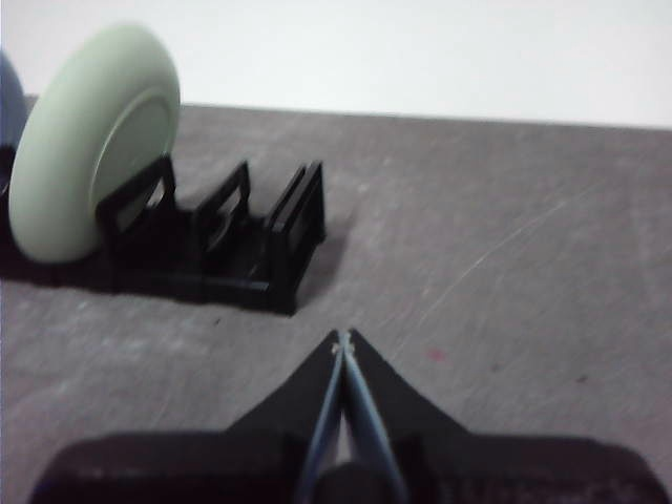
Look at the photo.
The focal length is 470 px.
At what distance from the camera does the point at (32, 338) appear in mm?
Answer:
337
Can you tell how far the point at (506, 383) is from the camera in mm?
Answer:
298
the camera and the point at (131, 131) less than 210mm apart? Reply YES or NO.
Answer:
NO.
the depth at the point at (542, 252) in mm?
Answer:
422
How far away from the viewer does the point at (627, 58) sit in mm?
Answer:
668
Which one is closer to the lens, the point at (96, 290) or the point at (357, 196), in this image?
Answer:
point at (96, 290)
